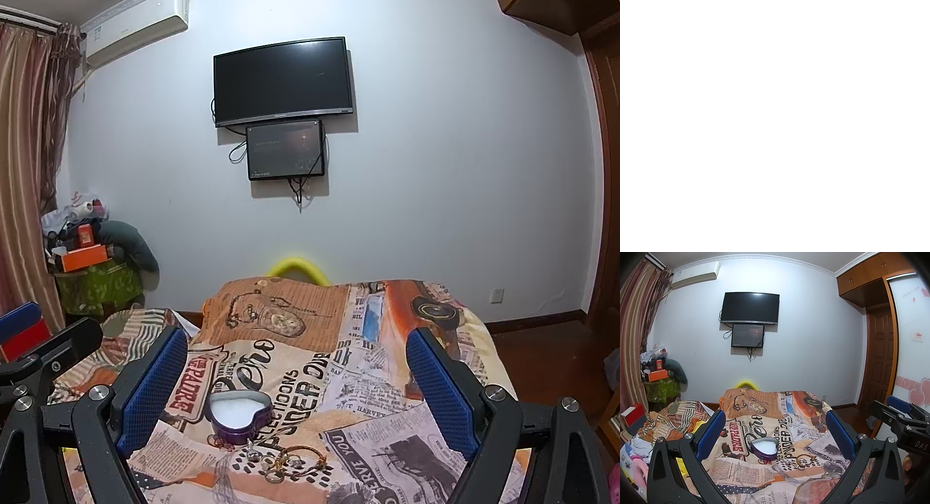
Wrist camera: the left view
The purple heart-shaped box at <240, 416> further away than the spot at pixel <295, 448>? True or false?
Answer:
True
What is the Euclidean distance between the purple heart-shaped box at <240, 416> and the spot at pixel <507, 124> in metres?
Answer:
1.84
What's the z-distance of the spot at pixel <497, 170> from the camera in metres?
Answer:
1.40
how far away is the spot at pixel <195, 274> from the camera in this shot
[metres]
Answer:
1.75
